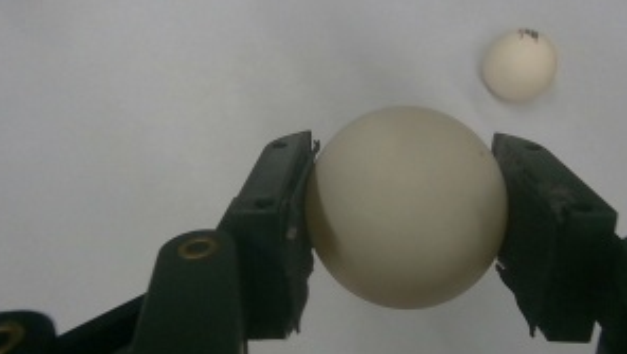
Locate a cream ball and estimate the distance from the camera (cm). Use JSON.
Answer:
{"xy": [405, 206], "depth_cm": 8.1}

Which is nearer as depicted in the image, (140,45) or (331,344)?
(331,344)

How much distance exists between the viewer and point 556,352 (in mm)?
232

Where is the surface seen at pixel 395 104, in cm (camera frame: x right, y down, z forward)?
(4.8, -4.2, 26.3)

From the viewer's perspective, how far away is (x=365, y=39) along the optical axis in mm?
273

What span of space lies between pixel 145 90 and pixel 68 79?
0.134 feet

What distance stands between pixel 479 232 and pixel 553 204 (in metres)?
0.01

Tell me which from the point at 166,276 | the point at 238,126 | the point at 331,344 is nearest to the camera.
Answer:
the point at 166,276

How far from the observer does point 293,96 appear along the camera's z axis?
0.858 ft

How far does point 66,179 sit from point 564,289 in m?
0.24

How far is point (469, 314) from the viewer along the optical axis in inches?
9.29

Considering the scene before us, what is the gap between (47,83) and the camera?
0.26 m

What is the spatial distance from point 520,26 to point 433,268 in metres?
0.25

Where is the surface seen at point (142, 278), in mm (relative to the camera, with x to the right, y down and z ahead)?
(-82, 49, 235)

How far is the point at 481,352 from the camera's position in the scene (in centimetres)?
23.2

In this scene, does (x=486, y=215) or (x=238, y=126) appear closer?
(x=486, y=215)

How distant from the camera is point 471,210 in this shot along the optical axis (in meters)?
0.08

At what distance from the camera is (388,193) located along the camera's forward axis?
0.08m
